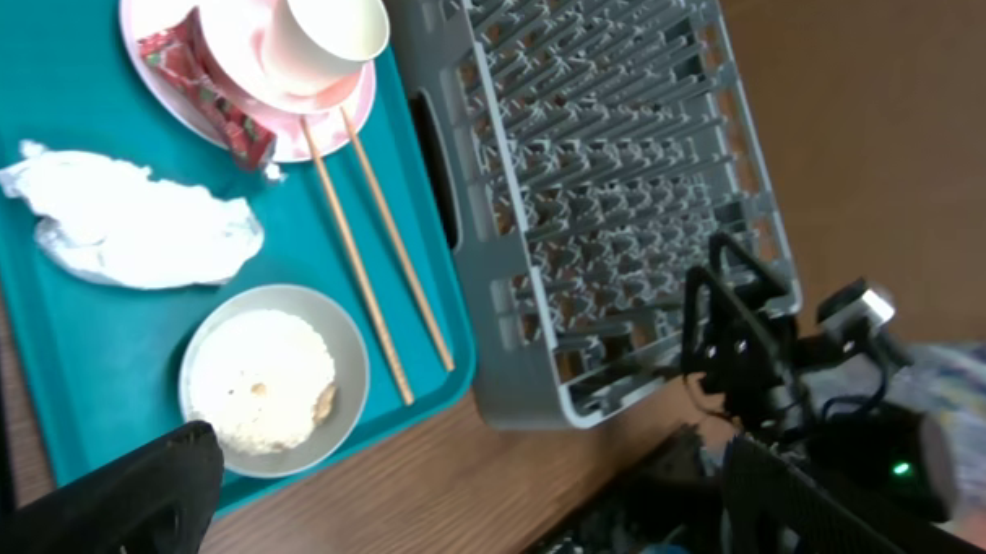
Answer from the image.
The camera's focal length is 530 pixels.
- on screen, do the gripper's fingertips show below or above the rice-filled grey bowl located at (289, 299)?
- In the 2D image, the gripper's fingertips are below the rice-filled grey bowl located at (289, 299).
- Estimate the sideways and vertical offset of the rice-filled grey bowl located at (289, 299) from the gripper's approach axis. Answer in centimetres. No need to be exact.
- The sideways and vertical offset from the gripper's axis to the rice-filled grey bowl located at (289, 299) is 13 centimetres left and 12 centimetres down.
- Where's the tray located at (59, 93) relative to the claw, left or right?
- My answer: left.
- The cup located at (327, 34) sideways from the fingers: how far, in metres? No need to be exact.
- About 0.10 metres left, I think.
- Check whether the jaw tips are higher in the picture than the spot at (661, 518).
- Yes.
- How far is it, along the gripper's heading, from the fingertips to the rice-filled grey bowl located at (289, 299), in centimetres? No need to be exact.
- The rice-filled grey bowl located at (289, 299) is 25 centimetres ahead.
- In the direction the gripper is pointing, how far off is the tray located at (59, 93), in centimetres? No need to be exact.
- 27 centimetres along the approach axis.
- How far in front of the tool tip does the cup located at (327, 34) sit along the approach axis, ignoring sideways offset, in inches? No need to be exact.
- 12 inches more.
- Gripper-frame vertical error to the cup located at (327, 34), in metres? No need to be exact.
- For the arm to point straight at the cup located at (327, 34), its up/down shift in the gripper frame is 0.05 metres up.
